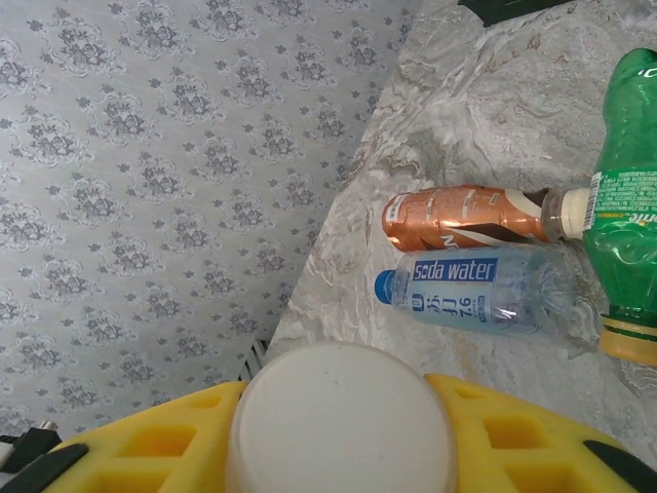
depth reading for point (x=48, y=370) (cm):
56
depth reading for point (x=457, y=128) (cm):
41
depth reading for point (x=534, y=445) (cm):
7
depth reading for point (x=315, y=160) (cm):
62
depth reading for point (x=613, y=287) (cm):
21
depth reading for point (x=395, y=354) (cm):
38
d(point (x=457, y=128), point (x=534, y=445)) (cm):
39
